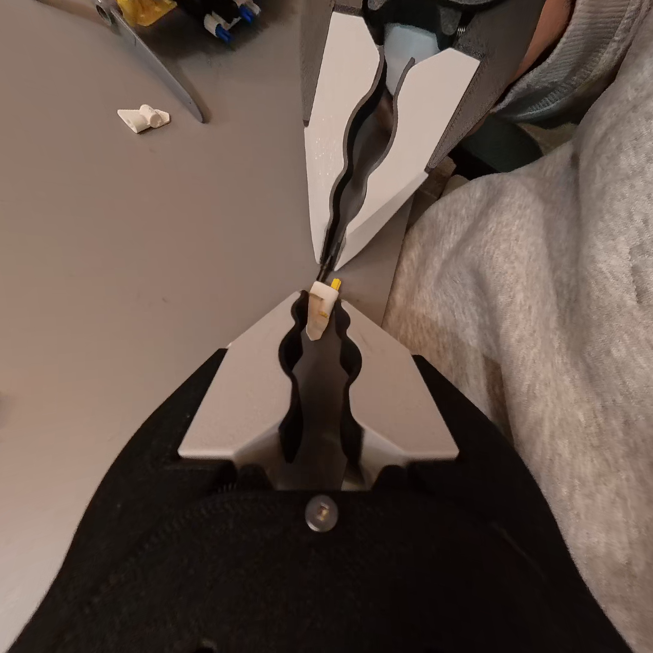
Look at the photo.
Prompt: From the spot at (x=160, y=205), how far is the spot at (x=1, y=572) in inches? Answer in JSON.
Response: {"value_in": 6.2}

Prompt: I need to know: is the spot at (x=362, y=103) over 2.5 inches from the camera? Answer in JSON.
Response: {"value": true}

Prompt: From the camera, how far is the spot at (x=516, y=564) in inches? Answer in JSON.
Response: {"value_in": 1.7}

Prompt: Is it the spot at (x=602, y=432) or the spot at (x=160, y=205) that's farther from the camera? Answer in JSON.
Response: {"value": "spot at (x=160, y=205)"}

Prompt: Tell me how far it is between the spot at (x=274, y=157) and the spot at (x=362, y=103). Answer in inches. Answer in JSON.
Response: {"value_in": 2.7}

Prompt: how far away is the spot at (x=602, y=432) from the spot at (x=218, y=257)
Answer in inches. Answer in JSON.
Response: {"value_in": 7.1}

